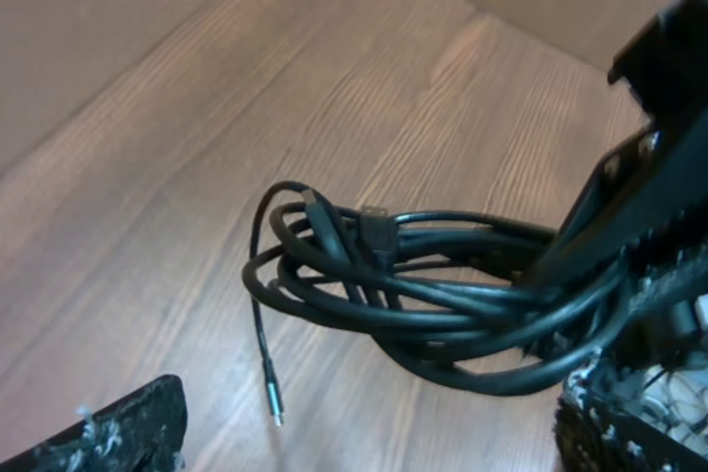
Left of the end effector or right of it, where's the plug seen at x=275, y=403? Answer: left
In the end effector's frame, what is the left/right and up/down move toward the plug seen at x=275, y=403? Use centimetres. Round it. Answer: 11 to the left, 29 down
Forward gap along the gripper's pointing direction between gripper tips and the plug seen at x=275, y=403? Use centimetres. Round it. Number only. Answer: 28
